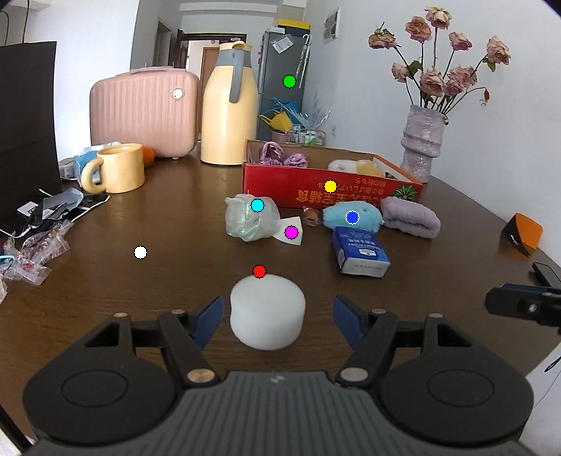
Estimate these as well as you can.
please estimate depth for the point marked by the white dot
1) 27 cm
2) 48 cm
1
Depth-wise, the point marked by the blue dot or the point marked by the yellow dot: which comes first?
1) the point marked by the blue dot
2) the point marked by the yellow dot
1
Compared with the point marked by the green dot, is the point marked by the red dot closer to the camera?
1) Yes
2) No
1
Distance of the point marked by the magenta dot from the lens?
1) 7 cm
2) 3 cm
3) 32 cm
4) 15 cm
3
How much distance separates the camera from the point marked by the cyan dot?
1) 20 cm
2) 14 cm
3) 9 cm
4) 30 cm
4
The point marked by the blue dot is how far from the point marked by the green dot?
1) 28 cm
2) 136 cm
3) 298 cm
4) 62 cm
3
